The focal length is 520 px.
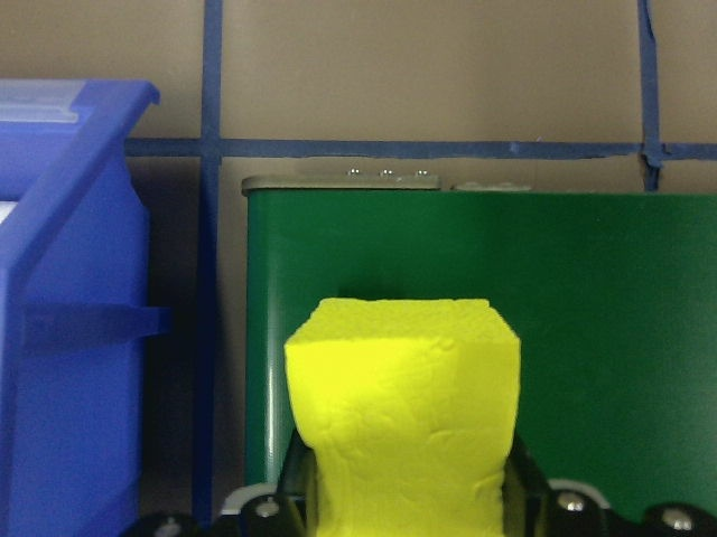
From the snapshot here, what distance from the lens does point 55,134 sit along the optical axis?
8.47 inches

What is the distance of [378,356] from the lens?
12.9 centimetres

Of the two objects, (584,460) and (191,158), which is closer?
(584,460)

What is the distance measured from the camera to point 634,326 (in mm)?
215

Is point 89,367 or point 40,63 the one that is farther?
point 40,63

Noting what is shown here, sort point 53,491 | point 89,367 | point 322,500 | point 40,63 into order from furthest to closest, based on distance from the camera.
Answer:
point 40,63 > point 89,367 > point 53,491 > point 322,500

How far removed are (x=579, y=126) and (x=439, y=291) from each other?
14.1 centimetres

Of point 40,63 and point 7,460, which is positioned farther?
point 40,63

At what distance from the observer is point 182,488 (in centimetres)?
26.4

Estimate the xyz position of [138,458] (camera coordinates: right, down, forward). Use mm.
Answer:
(-112, 95, 260)

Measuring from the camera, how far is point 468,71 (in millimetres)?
281

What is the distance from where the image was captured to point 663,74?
11.21 inches

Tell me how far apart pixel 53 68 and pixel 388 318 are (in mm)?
246

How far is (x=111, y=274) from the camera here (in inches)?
8.57

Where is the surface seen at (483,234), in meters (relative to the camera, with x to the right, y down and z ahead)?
(0.050, -0.014, 0.214)

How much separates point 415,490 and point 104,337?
0.135 meters

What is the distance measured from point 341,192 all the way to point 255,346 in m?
0.071

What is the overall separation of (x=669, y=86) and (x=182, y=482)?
335 mm

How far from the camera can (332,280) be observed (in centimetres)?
21.1

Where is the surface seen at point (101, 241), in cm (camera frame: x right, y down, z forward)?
(-10.4, -1.1, 20.7)

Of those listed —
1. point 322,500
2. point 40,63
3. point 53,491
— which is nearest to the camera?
point 322,500

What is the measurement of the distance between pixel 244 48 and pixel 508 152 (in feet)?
0.499

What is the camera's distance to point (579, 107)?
28.2cm
